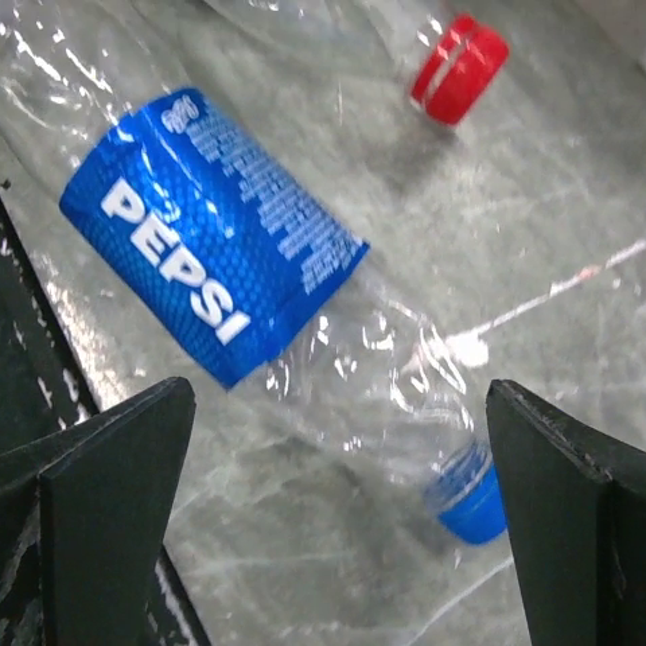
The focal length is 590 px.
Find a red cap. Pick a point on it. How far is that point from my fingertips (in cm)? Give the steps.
Where the fingertips would meet: pixel (339, 393), depth ≈ 14.9 cm
Red cap: pixel (483, 54), depth ≈ 18.1 cm
Forward = object depth − fingertip depth = 18.1 − 14.9 = 3.2 cm
Right of the fingertips ≈ 4.4 cm
Down from the fingertips ≈ -10.2 cm
Straight-line distance = √(forward² + right² + down²) = √(3.2² + 4.4² + (-10.2)²) = 11.6 cm
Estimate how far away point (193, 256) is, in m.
0.163
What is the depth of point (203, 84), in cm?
21.9
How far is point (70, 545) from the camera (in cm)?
8.7
